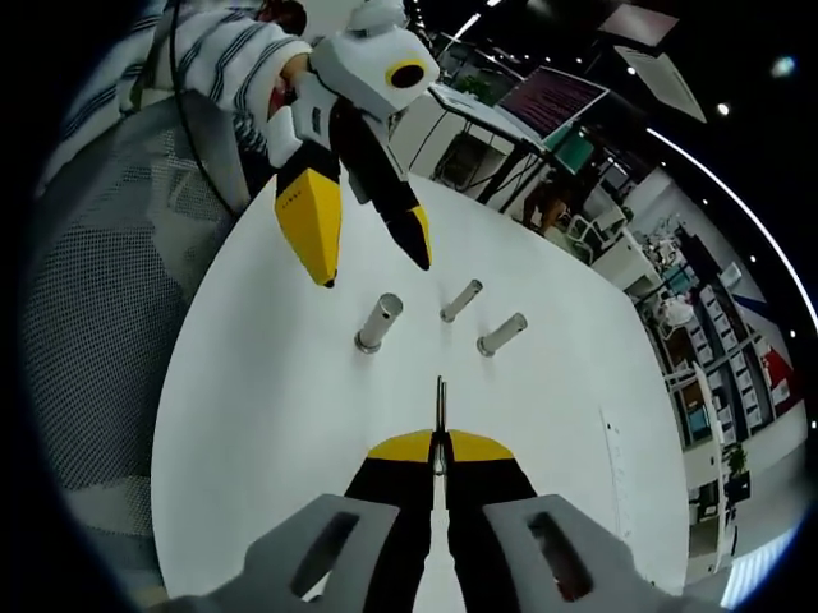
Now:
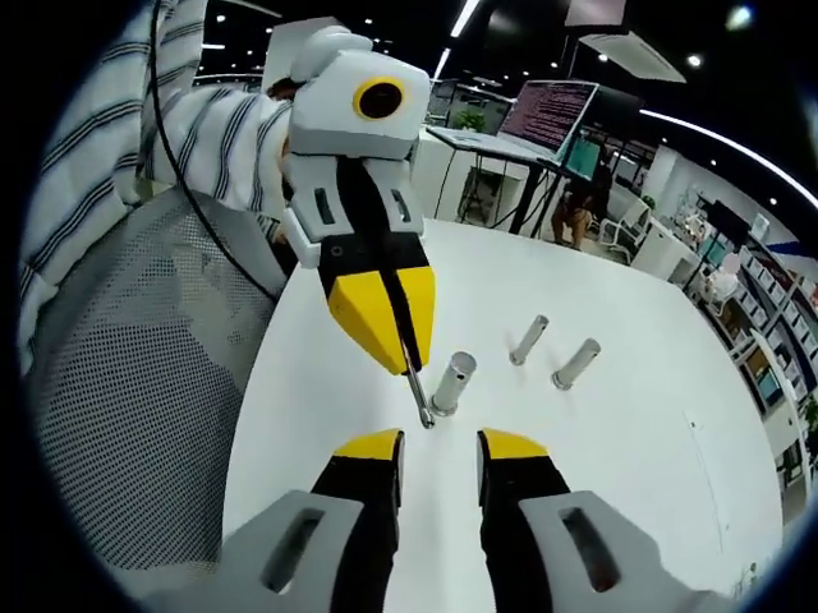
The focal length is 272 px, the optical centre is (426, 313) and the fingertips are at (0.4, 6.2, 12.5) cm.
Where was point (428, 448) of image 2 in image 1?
[347, 381]
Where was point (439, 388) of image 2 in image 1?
[366, 324]
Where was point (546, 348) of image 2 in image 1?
[477, 312]
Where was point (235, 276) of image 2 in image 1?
[204, 190]
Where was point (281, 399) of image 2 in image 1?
[222, 317]
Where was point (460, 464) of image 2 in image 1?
[374, 401]
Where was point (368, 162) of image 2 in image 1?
[366, 118]
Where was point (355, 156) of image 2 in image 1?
[359, 107]
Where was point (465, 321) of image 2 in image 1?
[401, 266]
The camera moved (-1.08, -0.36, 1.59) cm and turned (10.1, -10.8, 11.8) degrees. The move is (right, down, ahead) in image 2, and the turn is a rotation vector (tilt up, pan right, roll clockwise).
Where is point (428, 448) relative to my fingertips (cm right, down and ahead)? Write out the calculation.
Same point in image 1: (347, 381)
Lens distortion: too large to triangulate
Depth by eye ≈ 19.6 cm
Right of the camera ≈ 0.2 cm
Down from the camera ≈ 10.7 cm
Offset = (right, down, depth) - fingertips = (0.2, 10.7, 19.6) - (0.4, 6.2, 12.5) = (-0.2, 4.5, 7.1) cm
Would the fingertips close on that exact spot? no
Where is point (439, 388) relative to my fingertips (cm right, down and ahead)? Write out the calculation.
Same point in image 1: (366, 324)
Lens distortion: too large to triangulate
Depth by eye ≈ 20.8 cm
Right of the camera ≈ 1.0 cm
Down from the camera ≈ 6.0 cm
Offset = (right, down, depth) - fingertips = (1.0, 6.0, 20.8) - (0.4, 6.2, 12.5) = (0.6, -0.2, 8.3) cm
Would the fingertips close on that exact spot? no
